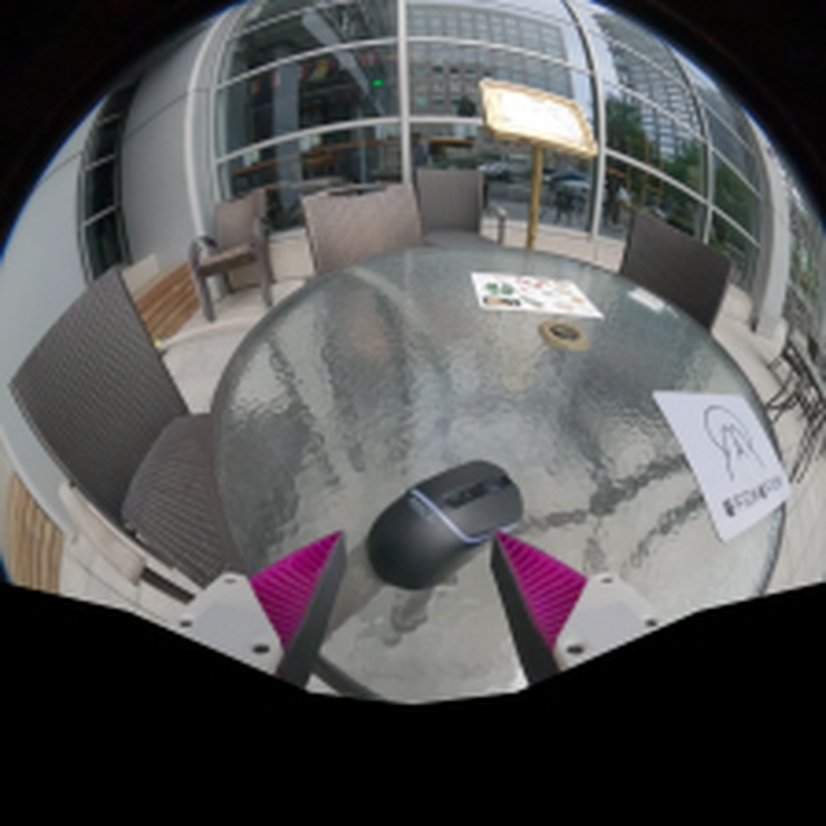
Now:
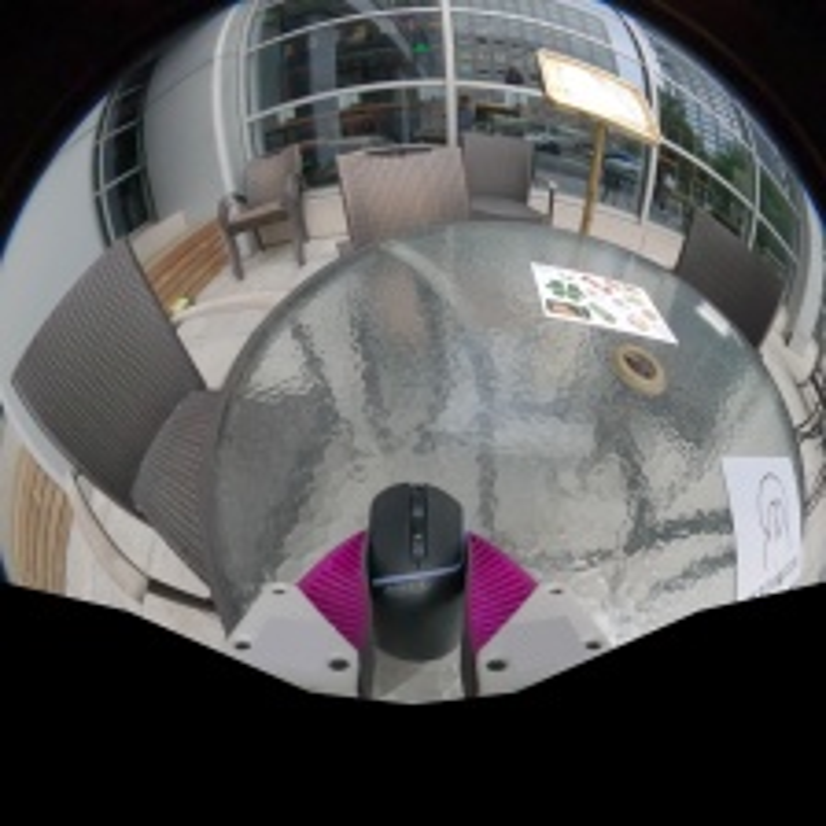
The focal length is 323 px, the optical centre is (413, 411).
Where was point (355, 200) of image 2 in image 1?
[319, 239]
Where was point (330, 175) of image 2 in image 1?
[293, 218]
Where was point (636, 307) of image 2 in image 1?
[565, 296]
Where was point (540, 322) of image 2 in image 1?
[477, 312]
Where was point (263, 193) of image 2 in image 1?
[232, 237]
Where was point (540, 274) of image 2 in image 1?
[477, 279]
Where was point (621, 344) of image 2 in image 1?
[547, 321]
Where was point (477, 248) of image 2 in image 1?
[426, 267]
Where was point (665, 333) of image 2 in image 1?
[591, 311]
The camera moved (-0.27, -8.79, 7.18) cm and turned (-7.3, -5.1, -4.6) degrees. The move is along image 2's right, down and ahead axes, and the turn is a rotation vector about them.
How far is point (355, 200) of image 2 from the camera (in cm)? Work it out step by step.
Match in image 1: (319, 239)
Lens distortion: too large to triangulate
Estimated depth ≈ 97.3 cm
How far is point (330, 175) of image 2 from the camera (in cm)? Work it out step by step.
Match in image 1: (293, 218)
Lens distortion: too large to triangulate
Estimated depth ≈ 240.5 cm
